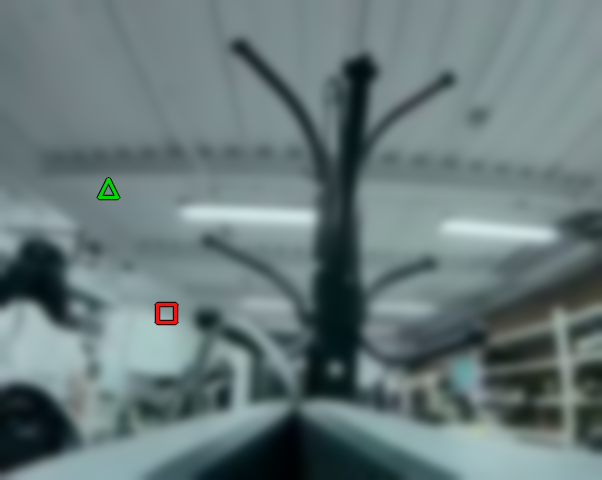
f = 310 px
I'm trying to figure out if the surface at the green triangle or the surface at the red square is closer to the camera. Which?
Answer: the surface at the green triangle
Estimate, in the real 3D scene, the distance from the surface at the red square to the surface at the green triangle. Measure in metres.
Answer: roughly 2.32 m
